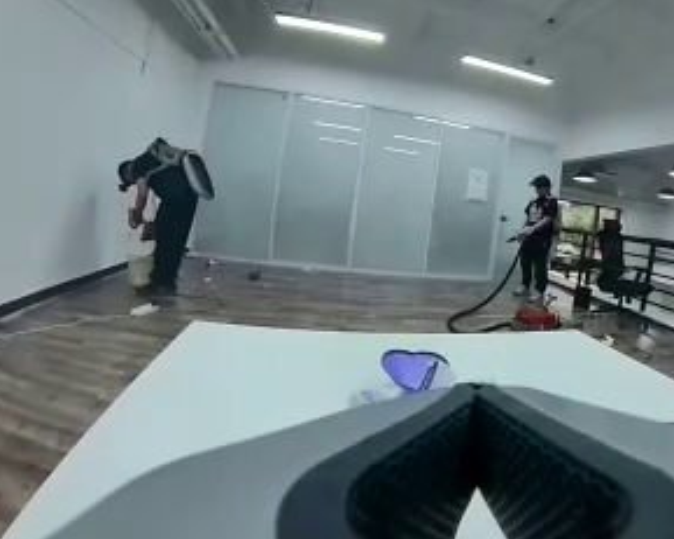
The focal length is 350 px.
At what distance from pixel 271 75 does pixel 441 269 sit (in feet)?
11.579

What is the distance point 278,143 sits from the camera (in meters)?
4.615

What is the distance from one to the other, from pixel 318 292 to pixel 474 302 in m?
1.695

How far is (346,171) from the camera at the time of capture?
4.633m

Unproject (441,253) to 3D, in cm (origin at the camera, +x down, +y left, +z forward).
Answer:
(-21.2, -143.1, 476.6)

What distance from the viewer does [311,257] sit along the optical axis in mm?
4813

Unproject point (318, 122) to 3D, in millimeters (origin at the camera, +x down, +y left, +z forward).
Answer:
(-1913, 320, 4554)

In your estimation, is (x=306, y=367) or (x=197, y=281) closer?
(x=306, y=367)

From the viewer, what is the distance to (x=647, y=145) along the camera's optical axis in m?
2.712

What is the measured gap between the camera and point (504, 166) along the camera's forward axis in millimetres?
4553

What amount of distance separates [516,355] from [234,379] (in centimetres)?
49.9

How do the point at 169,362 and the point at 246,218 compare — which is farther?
the point at 246,218

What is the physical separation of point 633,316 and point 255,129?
5.237 metres

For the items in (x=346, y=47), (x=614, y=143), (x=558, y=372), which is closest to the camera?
(x=558, y=372)

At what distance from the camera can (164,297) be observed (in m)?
3.080

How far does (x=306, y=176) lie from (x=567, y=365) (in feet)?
14.480

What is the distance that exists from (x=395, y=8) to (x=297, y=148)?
7.196 ft

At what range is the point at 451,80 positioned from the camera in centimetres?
437.4

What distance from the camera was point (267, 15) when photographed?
13.901 ft

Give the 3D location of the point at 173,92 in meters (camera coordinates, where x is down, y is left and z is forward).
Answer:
(-1.970, 2.033, 3.977)

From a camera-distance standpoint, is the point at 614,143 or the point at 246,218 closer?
the point at 614,143

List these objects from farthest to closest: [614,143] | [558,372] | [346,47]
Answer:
1. [346,47]
2. [614,143]
3. [558,372]

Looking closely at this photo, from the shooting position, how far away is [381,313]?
3171 mm
